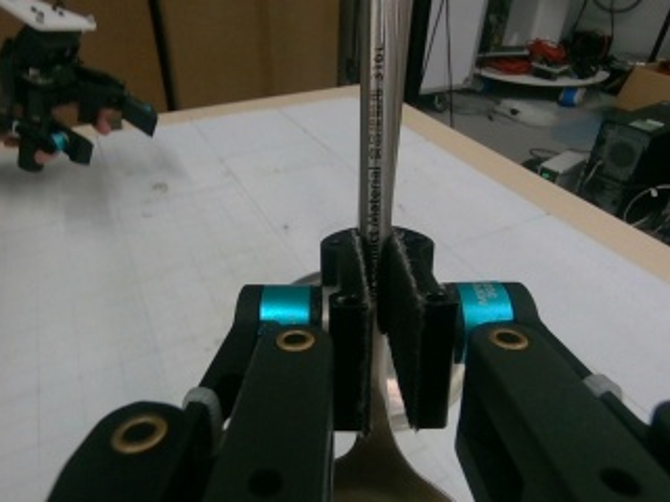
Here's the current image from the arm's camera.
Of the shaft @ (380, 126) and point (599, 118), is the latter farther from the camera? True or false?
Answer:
true
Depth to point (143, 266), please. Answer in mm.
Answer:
It's roughly 371 millimetres from the lens.
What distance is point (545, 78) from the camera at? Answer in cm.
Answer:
262.3 centimetres or so.
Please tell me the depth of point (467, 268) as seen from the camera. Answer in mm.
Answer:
Estimated at 377 millimetres.
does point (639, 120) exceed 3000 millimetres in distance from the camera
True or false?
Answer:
false
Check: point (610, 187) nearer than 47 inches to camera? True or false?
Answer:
false
